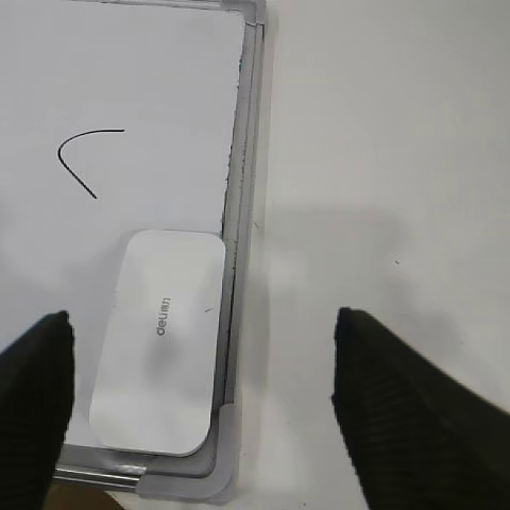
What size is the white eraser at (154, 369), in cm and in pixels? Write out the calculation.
Actual size ≈ 12.7 cm
Edges: (146, 451), (169, 231)
Size in pixels = √((169 - 146)² + (451 - 231)²) = 221 px
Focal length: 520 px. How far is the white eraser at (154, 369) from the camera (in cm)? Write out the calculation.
Distance = focal length · actual size / size in pixels = 520 · 12.7 / 221 = 29.9 cm
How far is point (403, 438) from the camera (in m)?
0.087
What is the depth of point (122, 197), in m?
0.378
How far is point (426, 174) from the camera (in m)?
0.396
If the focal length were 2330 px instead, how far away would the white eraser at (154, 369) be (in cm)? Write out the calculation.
Distance = focal length · actual size / size in pixels = 2330 · 12.7 / 221 = 133.9 cm
